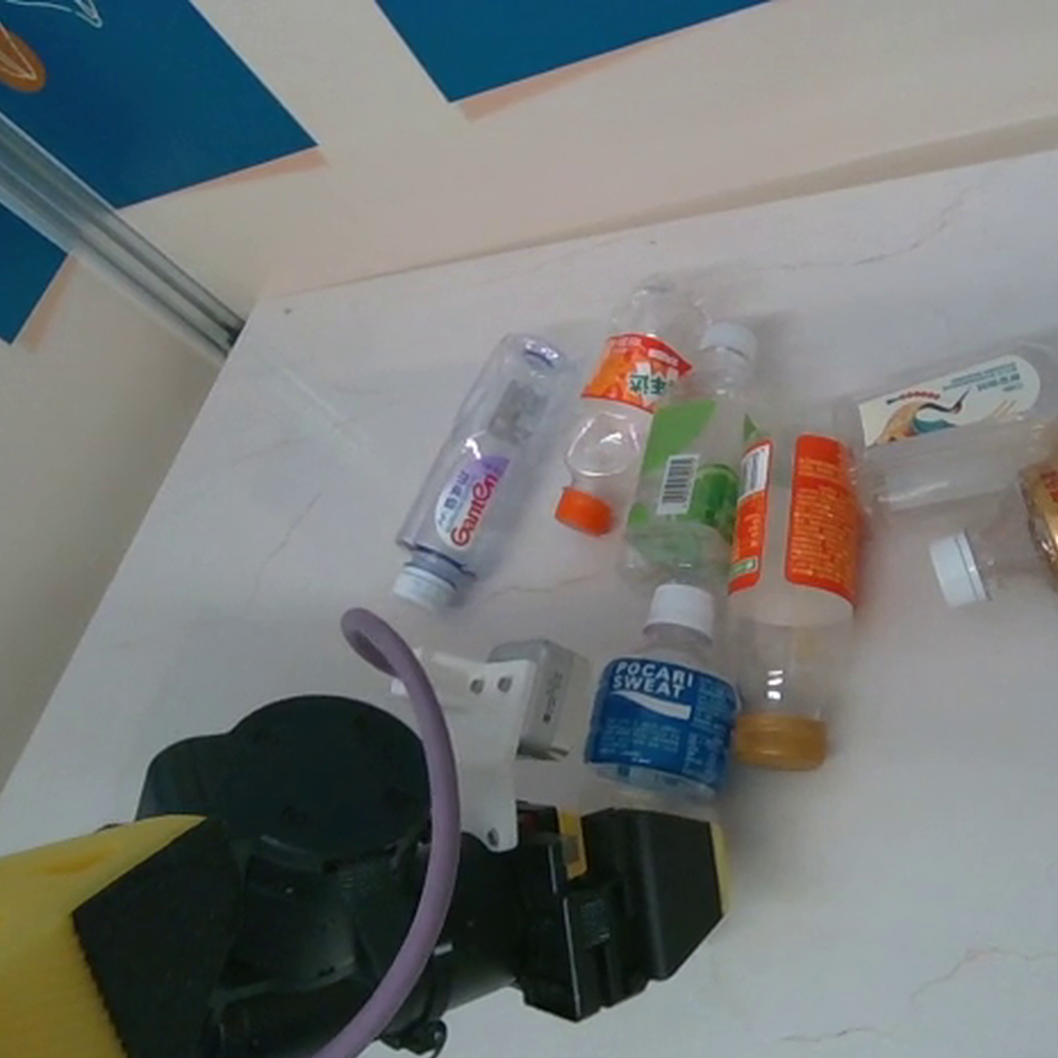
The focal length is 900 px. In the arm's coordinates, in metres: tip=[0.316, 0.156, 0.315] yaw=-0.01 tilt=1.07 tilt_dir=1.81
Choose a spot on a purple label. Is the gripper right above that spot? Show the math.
Purple label: pixel (476, 483)
Going straight down, the gripper lands at: (1005, 1030)
Gap right in the picture ≈ -0.236 m
Gap up in the picture ≈ 0.285 m
Picture right, in the arm's axes = (cos(yaw), sin(yaw)) = (cos(-0.01), sin(-0.01)) = (1.000, -0.010)
Picture up, in the arm's axes = (-sin(yaw), cos(yaw)) = (0.010, 1.000)
Move = gap right × picture right + gap up × picture up = -0.236 × (1.000, -0.010) + 0.285 × (0.010, 1.000) = (-0.233, 0.287) m
New position = tip + move = (0.316, 0.156) + (-0.233, 0.287) = (0.083, 0.443) m
Distance to move = √((-0.233)² + 0.287²) = 0.370 m
Lined up (within 0.02 m)? 0.370 ≥ 0.02, so no
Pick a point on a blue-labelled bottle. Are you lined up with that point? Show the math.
Blue-labelled bottle: pixel (665, 717)
Going straight down, the gripper lands at: (1005, 1030)
Gap right in the picture ≈ -0.112 m
Gap up in the picture ≈ 0.120 m
Picture right, in the arm's axes = (cos(yaw), sin(yaw)) = (cos(-0.01), sin(-0.01)) = (1.000, -0.010)
Picture up, in the arm's axes = (-sin(yaw), cos(yaw)) = (0.010, 1.000)
Move = gap right × picture right + gap up × picture up = -0.112 × (1.000, -0.010) + 0.120 × (0.010, 1.000) = (-0.111, 0.121) m
New position = tip + move = (0.316, 0.156) + (-0.111, 0.121) = (0.205, 0.277) m
Distance to move = √((-0.111)² + 0.121²) = 0.164 m
Lined up (within 0.02 m)? 0.164 ≥ 0.02, so no
